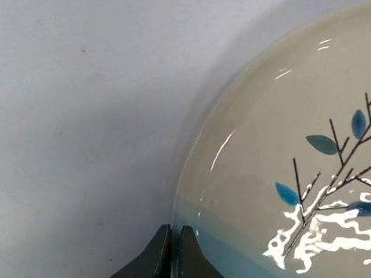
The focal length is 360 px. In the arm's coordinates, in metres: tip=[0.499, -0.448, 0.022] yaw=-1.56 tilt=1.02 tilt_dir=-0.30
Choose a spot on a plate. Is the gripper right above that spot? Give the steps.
Plate: at (337, 179)
Where the gripper would land: (175, 232)
Offset right in the image ≈ 0.057 m
Offset up in the image ≈ 0.022 m
Image right, in the arm's axes = (cos(yaw), sin(yaw)) = (cos(-1.56), sin(-1.56)) = (0.011, -1.000)
Image up, in the arm's axes = (-sin(yaw), cos(yaw)) = (1.000, 0.011)
Move = offset right · image right + offset up · image up = 0.057 · (0.011, -1.000) + 0.022 · (1.000, 0.011) = (0.023, -0.057) m
Target = tip + move = (0.499, -0.448) + (0.023, -0.057) = (0.522, -0.505) m
Length of the move = √(0.023² + (-0.057)²) = 0.061 m
Lined up (within 0.02 m)? 0.061 ≥ 0.02, so no
